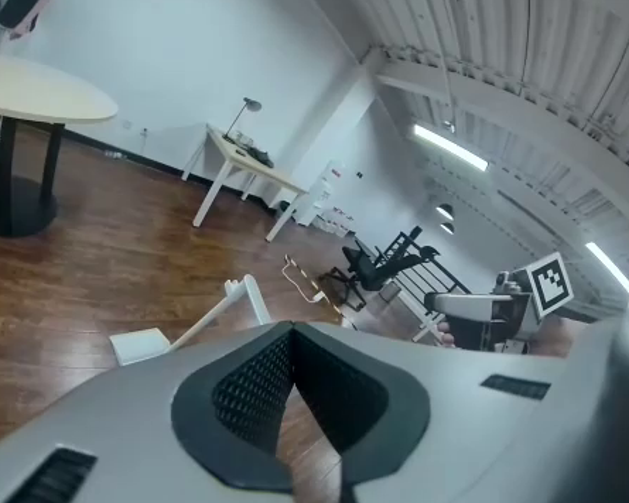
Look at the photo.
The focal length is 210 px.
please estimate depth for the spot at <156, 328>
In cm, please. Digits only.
92.5
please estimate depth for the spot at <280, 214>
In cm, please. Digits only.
327.6
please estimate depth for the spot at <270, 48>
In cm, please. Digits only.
171.2
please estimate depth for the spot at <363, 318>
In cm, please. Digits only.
262.6
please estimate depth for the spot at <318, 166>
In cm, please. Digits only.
320.2
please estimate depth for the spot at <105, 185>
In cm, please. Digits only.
121.0
